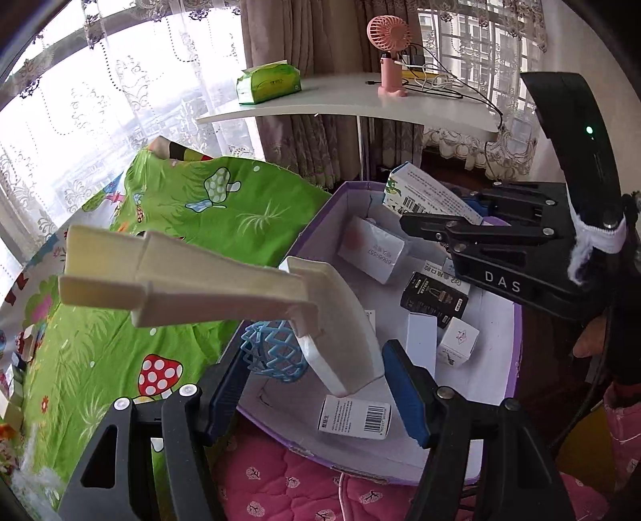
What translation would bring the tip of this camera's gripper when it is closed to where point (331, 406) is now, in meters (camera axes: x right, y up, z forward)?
(0.015, -0.095, 0.093)

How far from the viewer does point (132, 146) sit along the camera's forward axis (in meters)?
0.449

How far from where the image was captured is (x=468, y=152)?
1172mm

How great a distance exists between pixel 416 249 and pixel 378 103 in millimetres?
255

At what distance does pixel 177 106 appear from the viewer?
52.4cm

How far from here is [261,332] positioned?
4.10 inches

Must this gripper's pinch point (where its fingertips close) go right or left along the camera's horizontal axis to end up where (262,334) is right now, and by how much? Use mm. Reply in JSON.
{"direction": "left", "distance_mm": 24}

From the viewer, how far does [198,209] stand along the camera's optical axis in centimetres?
31.9

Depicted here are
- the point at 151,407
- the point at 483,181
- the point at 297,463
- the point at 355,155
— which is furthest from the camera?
the point at 483,181

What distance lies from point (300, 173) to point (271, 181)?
0.789m

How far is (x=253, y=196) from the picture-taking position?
33.6 cm

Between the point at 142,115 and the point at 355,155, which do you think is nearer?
the point at 142,115

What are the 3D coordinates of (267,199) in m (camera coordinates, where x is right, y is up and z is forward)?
(-0.069, 0.108, 0.331)

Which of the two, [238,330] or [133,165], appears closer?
[238,330]

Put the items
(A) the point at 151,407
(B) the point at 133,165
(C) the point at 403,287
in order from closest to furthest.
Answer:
(A) the point at 151,407 < (C) the point at 403,287 < (B) the point at 133,165

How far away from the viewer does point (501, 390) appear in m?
0.156

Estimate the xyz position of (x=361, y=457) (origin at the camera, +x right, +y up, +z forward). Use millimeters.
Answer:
(45, -180, 196)

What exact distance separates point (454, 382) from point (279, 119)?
97.1 centimetres

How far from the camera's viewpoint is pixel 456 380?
0.249 metres

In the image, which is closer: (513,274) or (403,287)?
(513,274)

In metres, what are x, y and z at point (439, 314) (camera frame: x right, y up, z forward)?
(0.152, -0.047, 0.277)

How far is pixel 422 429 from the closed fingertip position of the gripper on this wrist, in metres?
0.077

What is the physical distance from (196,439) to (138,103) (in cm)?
81.0

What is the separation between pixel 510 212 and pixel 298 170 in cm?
102.6

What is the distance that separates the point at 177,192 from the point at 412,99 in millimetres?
467

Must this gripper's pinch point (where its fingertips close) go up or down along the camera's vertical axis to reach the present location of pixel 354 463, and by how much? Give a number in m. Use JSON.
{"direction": "down", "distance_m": 0.112}

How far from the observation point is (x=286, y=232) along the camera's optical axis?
285 millimetres
